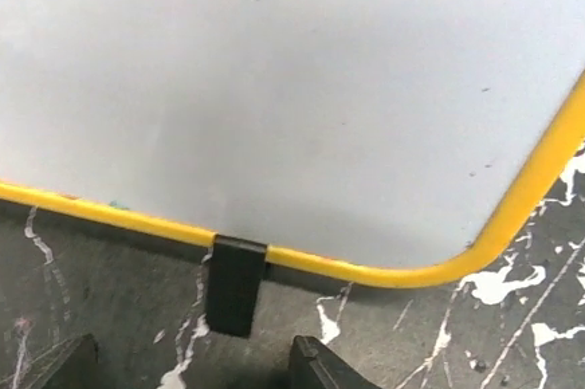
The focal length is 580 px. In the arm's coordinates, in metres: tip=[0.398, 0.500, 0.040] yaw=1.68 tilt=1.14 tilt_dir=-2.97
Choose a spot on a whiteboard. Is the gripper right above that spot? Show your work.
Whiteboard: at (299, 101)
Going straight down, the gripper lands at: (197, 356)
Gap right in the picture ≈ 0.029 m
Gap up in the picture ≈ 0.036 m
Picture right, in the arm's axes = (cos(yaw), sin(yaw)) = (cos(1.68), sin(1.68)) = (-0.109, 0.994)
Picture up, in the arm's axes = (-sin(yaw), cos(yaw)) = (-0.994, -0.109)
Move = gap right · picture right + gap up · picture up = 0.029 · (-0.109, 0.994) + 0.036 · (-0.994, -0.109) = (-0.039, 0.025) m
Target = tip + move = (0.398, 0.500) + (-0.039, 0.025) = (0.359, 0.525) m
Distance to move = √((-0.039)² + 0.025²) = 0.046 m
Lined up (within 0.02 m)? 0.046 ≥ 0.02, so no
